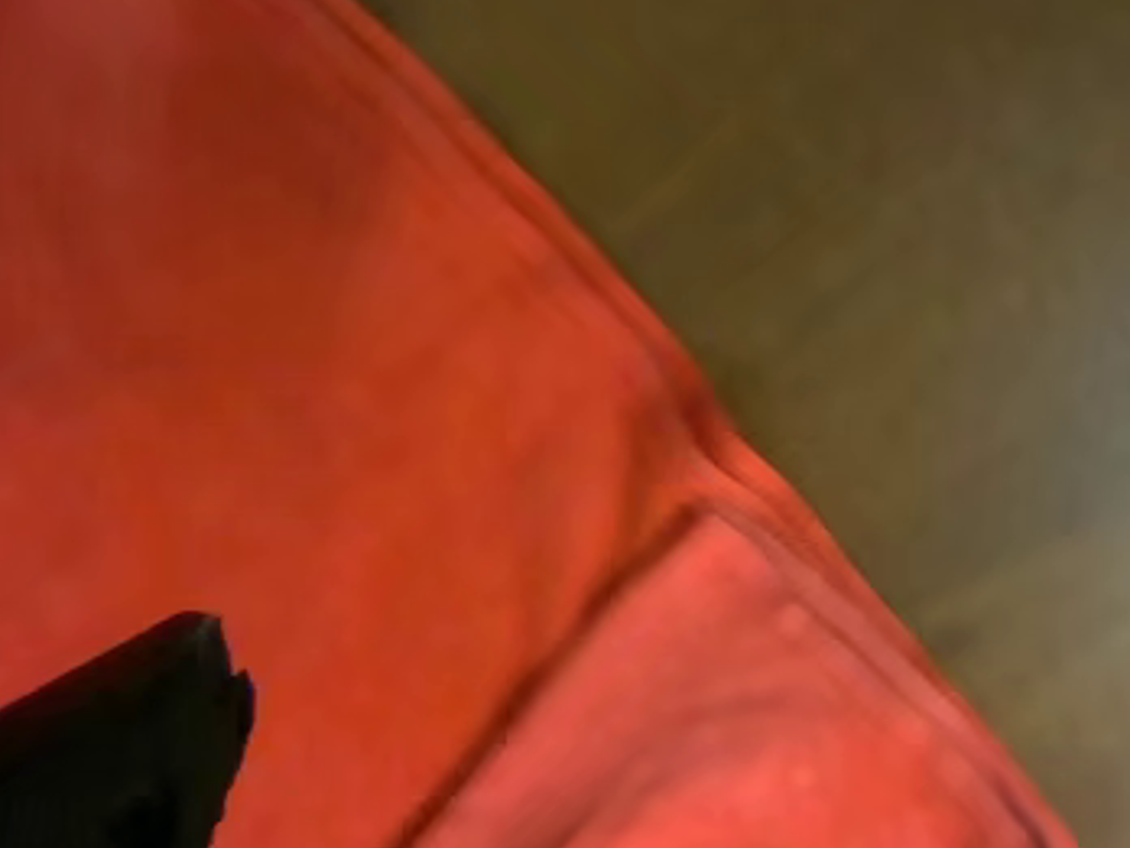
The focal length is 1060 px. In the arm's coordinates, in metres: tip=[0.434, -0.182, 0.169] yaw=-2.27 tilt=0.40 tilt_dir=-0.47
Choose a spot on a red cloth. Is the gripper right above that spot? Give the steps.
Red cloth: pixel (170, 342)
Spot straight below the gripper: (776, 399)
Offset right in the image: about -0.164 m
Offset up in the image: about 0.012 m
Image right, in the arm's axes = (cos(yaw), sin(yaw)) = (cos(-2.27), sin(-2.27)) = (-0.644, -0.765)
Image up, in the arm's axes = (-sin(yaw), cos(yaw)) = (0.765, -0.644)
Move = offset right * image right + offset up * image up = -0.164 * (-0.644, -0.765) + 0.012 * (0.765, -0.644) = (0.115, 0.118) m
Goal = tip + move = (0.434, -0.182) + (0.115, 0.118) = (0.549, -0.064) m
Length of the move = sqrt(0.115^2 + 0.118^2) = 0.165 m
Lined up (within 0.02 m)? 0.165 >= 0.02, so no
